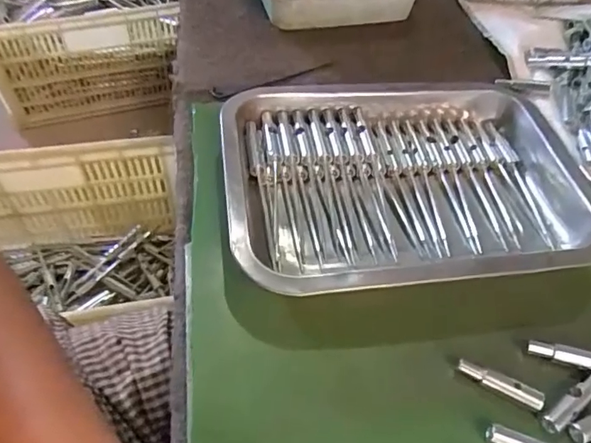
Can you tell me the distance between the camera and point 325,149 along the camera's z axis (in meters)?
0.382

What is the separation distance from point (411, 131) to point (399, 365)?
20.1 centimetres

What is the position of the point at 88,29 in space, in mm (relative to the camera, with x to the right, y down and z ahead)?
(-411, -384, 1016)

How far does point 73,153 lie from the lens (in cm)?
80.2

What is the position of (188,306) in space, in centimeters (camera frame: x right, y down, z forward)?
(-6.8, 5.4, 32.1)

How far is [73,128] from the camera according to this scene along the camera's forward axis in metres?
1.183

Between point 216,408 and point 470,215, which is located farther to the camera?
point 470,215

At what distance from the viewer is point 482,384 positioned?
11.73 inches

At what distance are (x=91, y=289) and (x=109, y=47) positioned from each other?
1.644 ft

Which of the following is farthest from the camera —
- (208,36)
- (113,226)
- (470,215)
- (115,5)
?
(115,5)

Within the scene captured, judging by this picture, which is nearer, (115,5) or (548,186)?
(548,186)

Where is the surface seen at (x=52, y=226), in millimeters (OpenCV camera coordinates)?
(-434, 10, 914)

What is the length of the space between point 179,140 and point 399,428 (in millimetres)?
270

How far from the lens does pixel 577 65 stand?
480mm

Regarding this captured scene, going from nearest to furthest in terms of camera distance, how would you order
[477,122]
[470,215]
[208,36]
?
[470,215] < [477,122] < [208,36]

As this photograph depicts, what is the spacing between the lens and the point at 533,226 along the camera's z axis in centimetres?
37.2

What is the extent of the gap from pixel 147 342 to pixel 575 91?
452 millimetres

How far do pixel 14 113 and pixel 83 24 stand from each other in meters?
0.261

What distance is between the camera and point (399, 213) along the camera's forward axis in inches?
14.97

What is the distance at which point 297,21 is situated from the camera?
50.6 centimetres

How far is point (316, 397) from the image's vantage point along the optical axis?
29.2 cm

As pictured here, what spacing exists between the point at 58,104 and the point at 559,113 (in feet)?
3.393

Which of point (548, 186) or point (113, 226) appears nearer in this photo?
point (548, 186)
